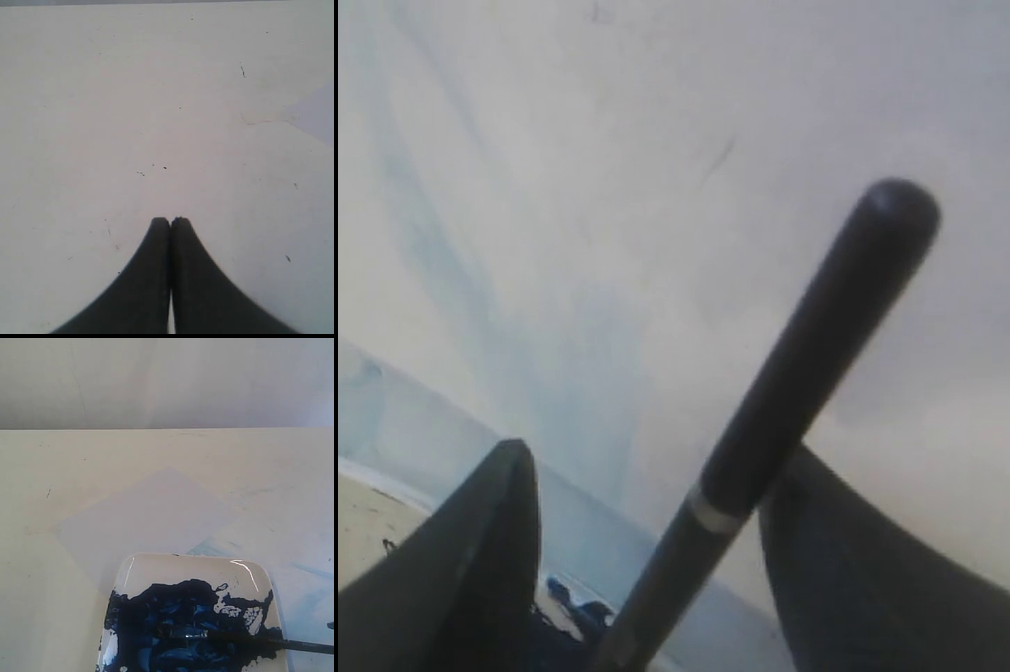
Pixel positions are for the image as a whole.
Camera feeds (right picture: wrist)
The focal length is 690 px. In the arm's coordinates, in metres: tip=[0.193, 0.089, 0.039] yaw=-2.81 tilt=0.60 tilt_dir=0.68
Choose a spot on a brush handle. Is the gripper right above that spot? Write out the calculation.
Brush handle: pixel (802, 379)
Spot straight below the gripper: (722, 401)
Offset right in the picture ~ 0.025 m
Offset up in the picture ~ 0.042 m
Picture right, in the arm's axes = (cos(yaw), sin(yaw)) = (cos(-2.81), sin(-2.81)) = (-0.946, -0.326)
Picture up, in the arm's axes = (-sin(yaw), cos(yaw)) = (0.326, -0.946)
Move = offset right * picture right + offset up * picture up = 0.025 * (-0.946, -0.326) + 0.042 * (0.326, -0.946) = (-0.010, -0.048) m
New position = tip + move = (0.193, 0.089) + (-0.010, -0.048) = (0.183, 0.041) m
Distance to move = sqrt((-0.010)**2 + (-0.048)**2) = 0.049 m
Lined up (within 0.02 m)? 0.049 >= 0.02, so no
